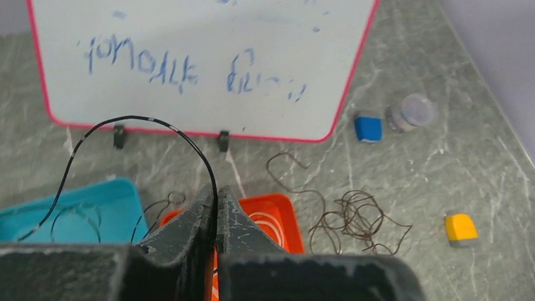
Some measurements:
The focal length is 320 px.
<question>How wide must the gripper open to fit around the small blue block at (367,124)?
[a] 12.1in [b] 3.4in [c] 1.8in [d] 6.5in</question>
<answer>c</answer>
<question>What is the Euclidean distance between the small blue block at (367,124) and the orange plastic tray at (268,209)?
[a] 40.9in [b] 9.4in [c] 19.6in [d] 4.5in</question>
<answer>b</answer>
